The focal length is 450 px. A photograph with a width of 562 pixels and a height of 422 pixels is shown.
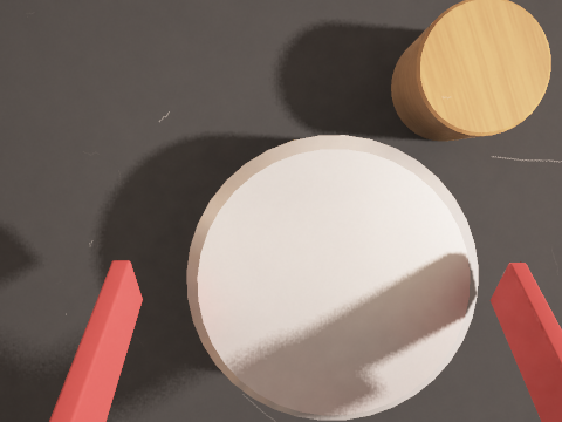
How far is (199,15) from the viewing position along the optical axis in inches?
5.98

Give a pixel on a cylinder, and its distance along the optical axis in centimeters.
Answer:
[472,72], 11.9 centimeters

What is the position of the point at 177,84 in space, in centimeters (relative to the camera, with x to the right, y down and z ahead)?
(-3.6, -4.3, 15.5)

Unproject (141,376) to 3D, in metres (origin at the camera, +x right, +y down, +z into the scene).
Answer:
(-0.052, 0.061, 0.167)

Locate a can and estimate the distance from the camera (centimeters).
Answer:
(333,277), 12.5 centimeters

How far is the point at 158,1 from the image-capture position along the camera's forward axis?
152 millimetres

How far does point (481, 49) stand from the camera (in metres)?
0.118

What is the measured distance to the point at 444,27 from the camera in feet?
0.387

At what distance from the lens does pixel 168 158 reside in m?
0.158

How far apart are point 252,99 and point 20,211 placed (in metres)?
0.091

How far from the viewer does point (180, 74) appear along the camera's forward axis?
0.154 metres

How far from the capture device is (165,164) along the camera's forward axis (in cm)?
15.8

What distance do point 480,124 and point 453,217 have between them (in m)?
0.026

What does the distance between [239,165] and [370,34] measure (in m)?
0.064

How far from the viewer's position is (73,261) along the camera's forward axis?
0.534 feet
